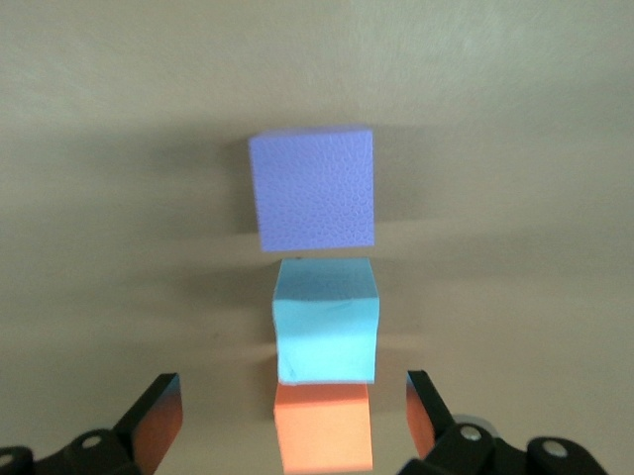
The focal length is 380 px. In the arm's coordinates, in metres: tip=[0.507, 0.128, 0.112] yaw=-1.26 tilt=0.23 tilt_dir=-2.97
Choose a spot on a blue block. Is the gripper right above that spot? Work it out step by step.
Blue block: at (327, 332)
Going straight down, the gripper lands at: (302, 311)
Gap right in the picture ≈ 0.014 m
Gap up in the picture ≈ -0.012 m
Picture right, in the arm's axes = (cos(yaw), sin(yaw)) = (cos(-1.26), sin(-1.26)) = (0.306, -0.952)
Picture up, in the arm's axes = (-sin(yaw), cos(yaw)) = (0.952, 0.306)
Move = gap right × picture right + gap up × picture up = 0.014 × (0.306, -0.952) + (-0.012) × (0.952, 0.306) = (-0.007, -0.017) m
New position = tip + move = (0.507, 0.128) + (-0.007, -0.017) = (0.500, 0.111) m
Length of the move = √((-0.007)² + (-0.017)²) = 0.018 m
Lined up (within 0.02 m)? 0.018 < 0.02, so yes
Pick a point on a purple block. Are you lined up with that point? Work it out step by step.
Purple block: at (313, 189)
Going straight down, the gripper lands at: (302, 311)
Gap right in the picture ≈ 0.008 m
Gap up in the picture ≈ 0.071 m
Picture right, in the arm's axes = (cos(yaw), sin(yaw)) = (cos(-1.26), sin(-1.26)) = (0.306, -0.952)
Picture up, in the arm's axes = (-sin(yaw), cos(yaw)) = (0.952, 0.306)
Move = gap right × picture right + gap up × picture up = 0.008 × (0.306, -0.952) + 0.071 × (0.952, 0.306) = (0.070, 0.014) m
New position = tip + move = (0.507, 0.128) + (0.070, 0.014) = (0.577, 0.142) m
Length of the move = √(0.070² + 0.014²) = 0.071 m
Lined up (within 0.02 m)? 0.071 ≥ 0.02, so no
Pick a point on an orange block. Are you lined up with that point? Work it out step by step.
Orange block: at (323, 428)
Going straight down, the gripper lands at: (302, 311)
Gap right in the picture ≈ 0.012 m
Gap up in the picture ≈ -0.090 m
Picture right, in the arm's axes = (cos(yaw), sin(yaw)) = (cos(-1.26), sin(-1.26)) = (0.306, -0.952)
Picture up, in the arm's axes = (-sin(yaw), cos(yaw)) = (0.952, 0.306)
Move = gap right × picture right + gap up × picture up = 0.012 × (0.306, -0.952) + (-0.090) × (0.952, 0.306) = (-0.082, -0.039) m
New position = tip + move = (0.507, 0.128) + (-0.082, -0.039) = (0.425, 0.089) m
Length of the move = √((-0.082)² + (-0.039)²) = 0.091 m
Lined up (within 0.02 m)? 0.091 ≥ 0.02, so no
